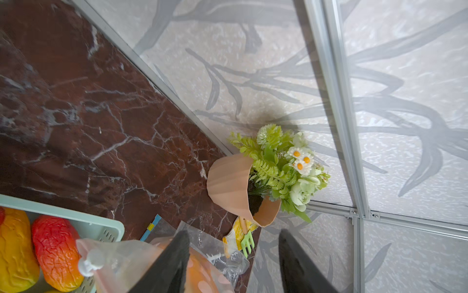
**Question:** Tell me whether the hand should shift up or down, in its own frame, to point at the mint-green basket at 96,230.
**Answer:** down

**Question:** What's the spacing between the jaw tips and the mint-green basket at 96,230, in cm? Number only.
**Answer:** 36.2

